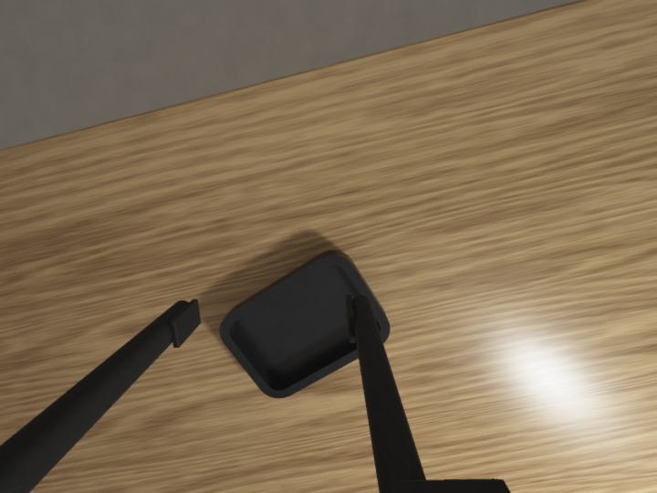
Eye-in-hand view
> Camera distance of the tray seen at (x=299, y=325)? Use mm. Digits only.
235
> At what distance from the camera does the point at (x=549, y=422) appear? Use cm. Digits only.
25.7
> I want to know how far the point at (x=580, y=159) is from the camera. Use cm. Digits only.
20.8
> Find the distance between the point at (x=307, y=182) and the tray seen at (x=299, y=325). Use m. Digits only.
0.111
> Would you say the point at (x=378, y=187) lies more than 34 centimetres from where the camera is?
nope
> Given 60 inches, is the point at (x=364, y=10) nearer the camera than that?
yep
